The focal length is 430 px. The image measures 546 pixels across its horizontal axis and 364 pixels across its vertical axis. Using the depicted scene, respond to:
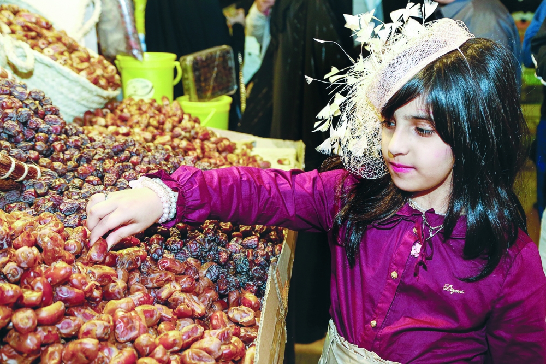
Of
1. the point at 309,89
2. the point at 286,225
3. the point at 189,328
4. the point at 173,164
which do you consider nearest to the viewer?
the point at 189,328

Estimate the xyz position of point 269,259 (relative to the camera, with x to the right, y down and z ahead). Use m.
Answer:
(-0.01, 0.26, 1.42)

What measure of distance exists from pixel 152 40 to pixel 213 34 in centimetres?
51

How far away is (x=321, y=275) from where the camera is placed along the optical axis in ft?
8.61

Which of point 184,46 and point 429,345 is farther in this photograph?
point 184,46

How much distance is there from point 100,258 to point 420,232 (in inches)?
34.2

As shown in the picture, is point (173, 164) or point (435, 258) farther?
point (173, 164)

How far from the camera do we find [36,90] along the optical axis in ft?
5.64

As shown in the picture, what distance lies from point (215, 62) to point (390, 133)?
224 centimetres

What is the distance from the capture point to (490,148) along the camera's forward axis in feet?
3.63

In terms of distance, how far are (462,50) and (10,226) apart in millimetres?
1189

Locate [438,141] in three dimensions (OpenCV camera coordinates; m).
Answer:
(0.42, -0.10, 1.08)

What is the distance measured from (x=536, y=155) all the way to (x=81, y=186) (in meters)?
3.15

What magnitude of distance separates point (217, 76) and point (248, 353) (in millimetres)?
2435

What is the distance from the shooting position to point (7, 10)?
2186 millimetres

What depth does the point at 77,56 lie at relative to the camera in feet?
7.29

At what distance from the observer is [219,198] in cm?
132

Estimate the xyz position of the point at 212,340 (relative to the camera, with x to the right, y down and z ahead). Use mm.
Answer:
(-143, 375, 1013)

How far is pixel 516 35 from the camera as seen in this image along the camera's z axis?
2188 millimetres

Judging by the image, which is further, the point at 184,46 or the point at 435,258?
the point at 184,46

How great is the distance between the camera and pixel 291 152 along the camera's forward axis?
2.42 meters

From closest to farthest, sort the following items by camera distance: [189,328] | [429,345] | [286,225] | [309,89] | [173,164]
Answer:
[189,328] → [429,345] → [286,225] → [173,164] → [309,89]

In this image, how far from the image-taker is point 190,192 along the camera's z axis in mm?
1278
